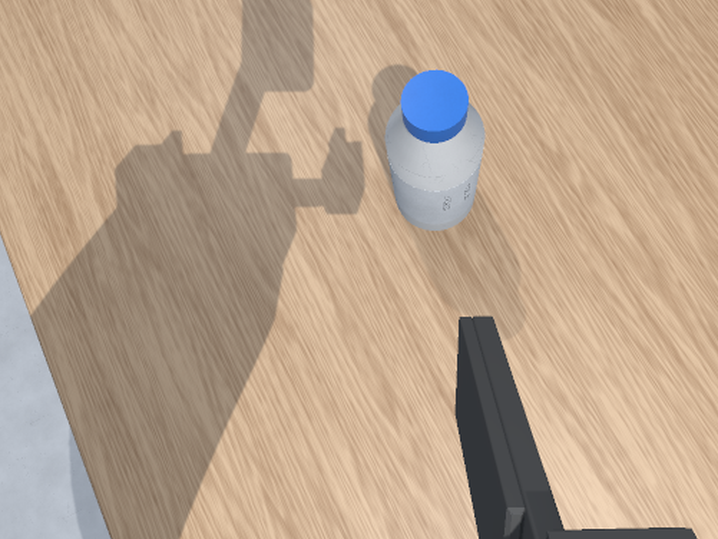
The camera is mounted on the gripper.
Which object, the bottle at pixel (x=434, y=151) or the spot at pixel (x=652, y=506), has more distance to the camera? the spot at pixel (x=652, y=506)
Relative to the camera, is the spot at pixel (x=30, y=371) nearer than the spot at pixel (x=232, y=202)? no
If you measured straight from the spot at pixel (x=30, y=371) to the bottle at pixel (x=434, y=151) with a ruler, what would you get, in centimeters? 129.2 cm
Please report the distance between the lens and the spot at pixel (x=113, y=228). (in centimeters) 43.2 cm
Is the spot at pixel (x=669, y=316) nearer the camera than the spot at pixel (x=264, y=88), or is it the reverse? the spot at pixel (x=669, y=316)
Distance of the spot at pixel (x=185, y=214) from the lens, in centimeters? 42.9 cm
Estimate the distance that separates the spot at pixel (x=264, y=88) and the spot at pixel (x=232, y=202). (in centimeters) 8.3 cm
